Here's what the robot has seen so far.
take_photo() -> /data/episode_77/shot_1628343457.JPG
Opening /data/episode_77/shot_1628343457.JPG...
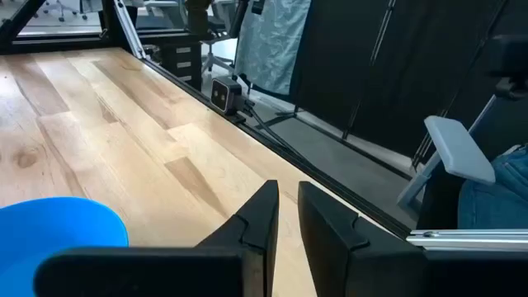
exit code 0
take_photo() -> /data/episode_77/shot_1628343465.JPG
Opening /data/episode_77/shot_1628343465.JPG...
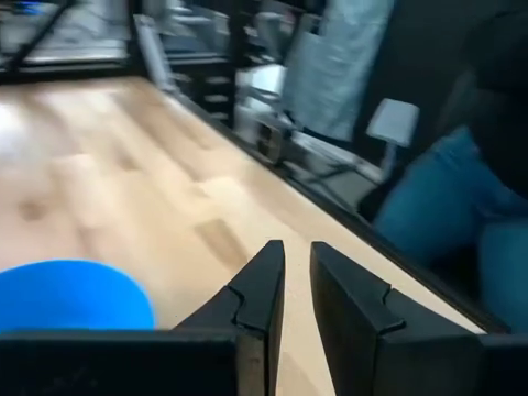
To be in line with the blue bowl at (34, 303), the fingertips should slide 15.5 cm to the left.
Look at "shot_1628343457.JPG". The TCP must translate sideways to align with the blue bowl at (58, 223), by 17.1 cm to the left.
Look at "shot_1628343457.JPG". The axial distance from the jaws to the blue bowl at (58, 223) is 7.5 cm.
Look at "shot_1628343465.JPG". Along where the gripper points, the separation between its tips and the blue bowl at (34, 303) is 8.7 cm.
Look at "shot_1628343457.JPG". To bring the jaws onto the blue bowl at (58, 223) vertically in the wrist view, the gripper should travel 6.7 cm down.
